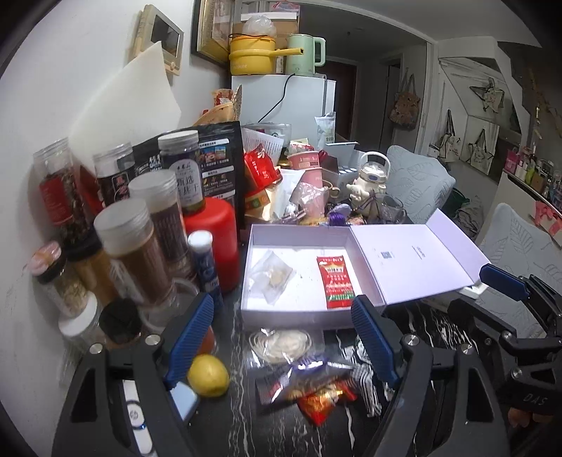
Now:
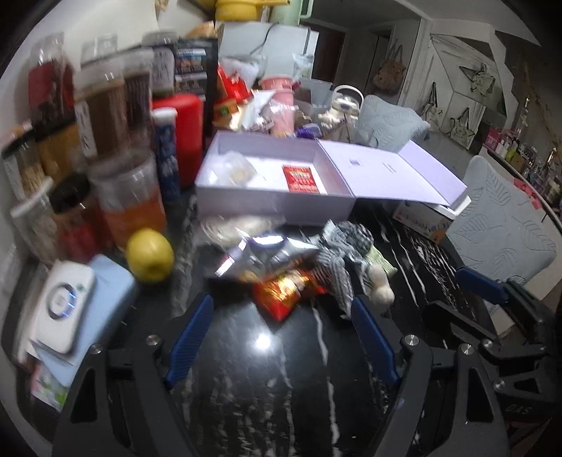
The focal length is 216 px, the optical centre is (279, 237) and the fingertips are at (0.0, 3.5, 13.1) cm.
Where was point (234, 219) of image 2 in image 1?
[277, 335]
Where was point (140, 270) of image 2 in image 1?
[202, 391]
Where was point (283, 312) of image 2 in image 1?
[321, 418]
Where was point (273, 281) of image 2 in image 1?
[314, 396]
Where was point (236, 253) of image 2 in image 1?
[284, 380]
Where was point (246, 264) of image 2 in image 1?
[293, 386]
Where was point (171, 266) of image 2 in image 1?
[228, 385]
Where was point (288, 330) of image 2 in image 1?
[325, 427]
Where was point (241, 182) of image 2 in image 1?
[280, 284]
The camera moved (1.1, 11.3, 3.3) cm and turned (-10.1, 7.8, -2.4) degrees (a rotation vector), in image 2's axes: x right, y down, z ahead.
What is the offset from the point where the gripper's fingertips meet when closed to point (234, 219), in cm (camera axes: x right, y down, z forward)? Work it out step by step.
Same point in image 1: (277, 335)
Lens distortion: too large to triangulate
Depth ≈ 28.0 cm
Right of the camera ≈ -6.0 cm
Down from the camera ≈ -2.5 cm
Offset = (right, down, depth) − fingertips = (-6.0, -2.5, 28.0) − (0.0, 3.5, 13.1) = (-6.0, -6.0, 14.9) cm
Between the fingers? no
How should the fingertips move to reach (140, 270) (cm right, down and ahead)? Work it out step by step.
Same point in image 1: (202, 391)
Lens distortion: too large to triangulate
Depth ≈ 18.2 cm
Right of the camera ≈ -14.0 cm
Down from the camera ≈ 3.2 cm
Offset = (right, down, depth) − fingertips = (-14.0, 3.2, 18.2) − (0.0, 3.5, 13.1) = (-14.0, -0.3, 5.1) cm
Between the fingers? no
